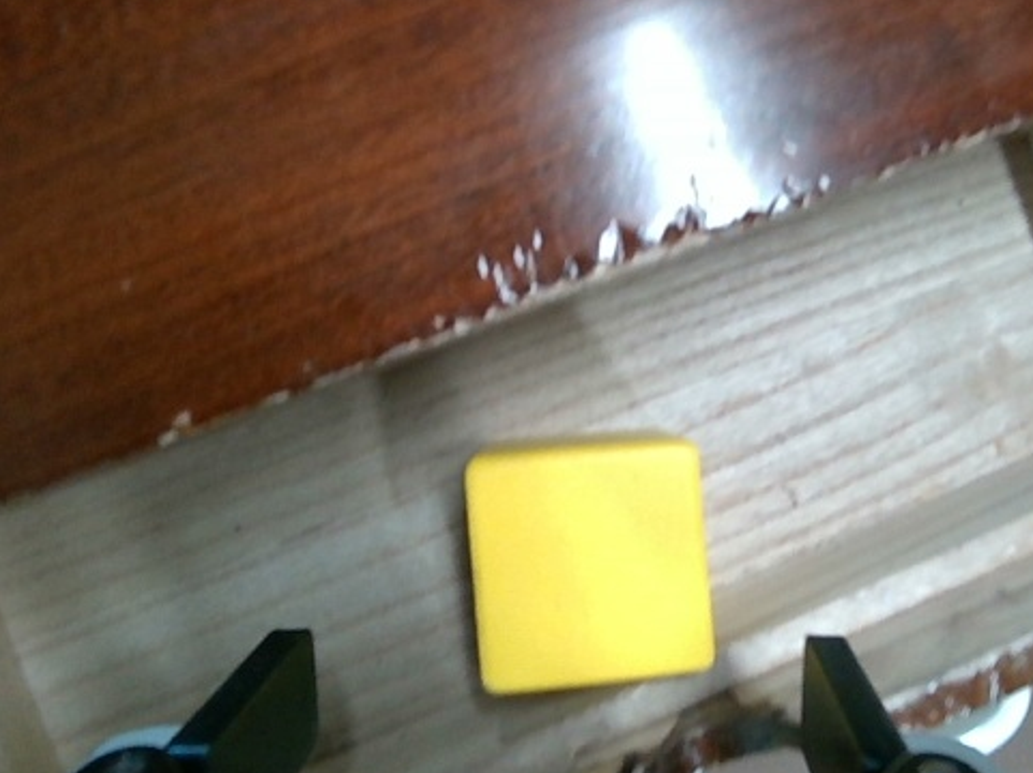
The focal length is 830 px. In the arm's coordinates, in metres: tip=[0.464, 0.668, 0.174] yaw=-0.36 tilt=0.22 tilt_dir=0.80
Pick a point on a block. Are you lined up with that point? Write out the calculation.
Block: pixel (585, 561)
Where the gripper would land: (565, 641)
Offset right in the image ≈ 0.004 m
Offset up in the image ≈ 0.017 m
Image right, in the arm's axes = (cos(yaw), sin(yaw)) = (cos(-0.36), sin(-0.36)) = (0.936, -0.352)
Image up, in the arm's axes = (-sin(yaw), cos(yaw)) = (0.352, 0.936)
Move = offset right × image right + offset up × image up = 0.004 × (0.936, -0.352) + 0.017 × (0.352, 0.936) = (0.010, 0.015) m
Target = tip + move = (0.464, 0.668) + (0.010, 0.015) = (0.474, 0.683) m
Distance to move = √(0.010² + 0.015²) = 0.018 m
Lined up (within 0.02 m)? 0.018 < 0.02, so yes
